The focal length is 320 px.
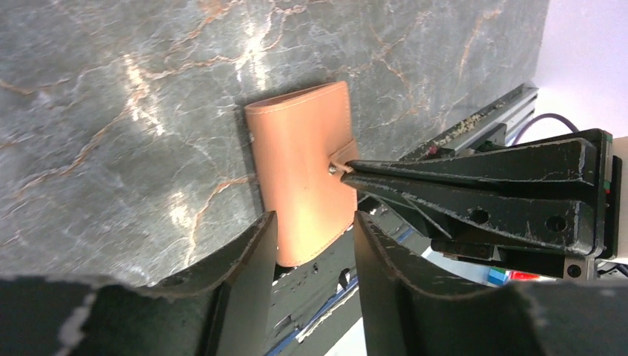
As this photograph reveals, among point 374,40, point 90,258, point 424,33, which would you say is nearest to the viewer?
point 90,258

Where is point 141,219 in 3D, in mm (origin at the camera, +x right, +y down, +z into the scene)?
(-83, 19, 149)

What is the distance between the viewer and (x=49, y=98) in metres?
0.12

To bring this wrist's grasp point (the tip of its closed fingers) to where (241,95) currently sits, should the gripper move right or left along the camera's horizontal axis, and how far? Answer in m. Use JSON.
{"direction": "left", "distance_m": 0.039}

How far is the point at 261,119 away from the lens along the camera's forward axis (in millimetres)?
167

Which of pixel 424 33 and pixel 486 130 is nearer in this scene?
pixel 424 33

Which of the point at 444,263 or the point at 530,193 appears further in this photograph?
the point at 444,263

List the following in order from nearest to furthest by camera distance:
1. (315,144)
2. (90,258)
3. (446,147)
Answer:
1. (90,258)
2. (315,144)
3. (446,147)

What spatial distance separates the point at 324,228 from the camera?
214mm

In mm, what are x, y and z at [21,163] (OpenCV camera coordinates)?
(-107, -6, 114)

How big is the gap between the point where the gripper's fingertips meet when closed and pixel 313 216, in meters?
0.06

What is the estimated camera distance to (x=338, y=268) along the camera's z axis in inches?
10.95

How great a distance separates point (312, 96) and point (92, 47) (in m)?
0.10

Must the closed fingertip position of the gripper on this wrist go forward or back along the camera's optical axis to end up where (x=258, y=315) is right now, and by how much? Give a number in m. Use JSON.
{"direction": "back", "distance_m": 0.056}

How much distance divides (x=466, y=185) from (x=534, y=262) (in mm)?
56

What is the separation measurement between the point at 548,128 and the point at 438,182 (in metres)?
0.60

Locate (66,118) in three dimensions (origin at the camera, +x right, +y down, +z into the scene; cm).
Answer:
(-9.5, -2.3, 12.0)

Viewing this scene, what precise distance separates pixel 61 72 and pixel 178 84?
0.04 m

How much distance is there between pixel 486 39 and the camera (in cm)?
38.3

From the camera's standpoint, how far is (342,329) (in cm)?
30.4

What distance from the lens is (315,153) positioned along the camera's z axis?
192mm

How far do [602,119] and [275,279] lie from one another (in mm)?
672

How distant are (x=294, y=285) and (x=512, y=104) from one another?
49.2cm

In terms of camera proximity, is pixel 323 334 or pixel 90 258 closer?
pixel 90 258

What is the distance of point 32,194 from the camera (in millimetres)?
118

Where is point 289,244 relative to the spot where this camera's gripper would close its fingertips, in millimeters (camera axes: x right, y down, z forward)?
(-17, 23, 53)

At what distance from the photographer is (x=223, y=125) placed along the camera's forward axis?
0.547 ft
